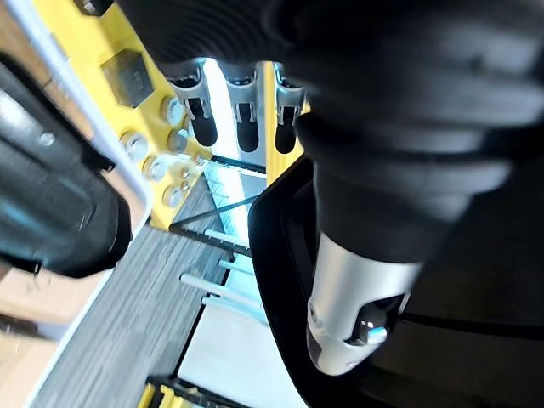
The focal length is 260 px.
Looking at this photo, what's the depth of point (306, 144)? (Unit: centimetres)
Depth: 6.9 centimetres.

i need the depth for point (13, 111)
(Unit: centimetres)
It's about 19.7 centimetres away.

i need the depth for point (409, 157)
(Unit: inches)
I'd say 2.2 inches.

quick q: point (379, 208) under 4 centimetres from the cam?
No.

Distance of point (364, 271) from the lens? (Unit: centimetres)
It's 8.2 centimetres away.

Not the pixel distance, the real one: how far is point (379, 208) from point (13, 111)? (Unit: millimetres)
approx 278 millimetres

